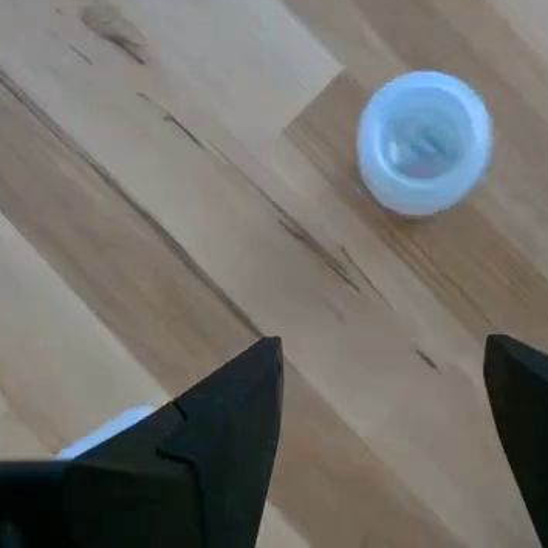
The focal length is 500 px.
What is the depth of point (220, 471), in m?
0.065
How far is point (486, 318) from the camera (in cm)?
17.7
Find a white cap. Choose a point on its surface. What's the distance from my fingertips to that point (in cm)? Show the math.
Where the fingertips would meet: pixel (394, 354), depth: about 10.9 cm
White cap: pixel (424, 124), depth: about 17.3 cm
Ahead = object depth - fingertip depth = 17.3 - 10.9 = 6.4 cm
Right of the fingertips: about 1.7 cm
Down from the fingertips: about -6.9 cm
Straight-line distance = sqrt(ahead^2 + right^2 + down^2) = sqrt(6.4^2 + 1.7^2 + (-6.9)^2) = 9.6 cm
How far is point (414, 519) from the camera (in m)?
0.183
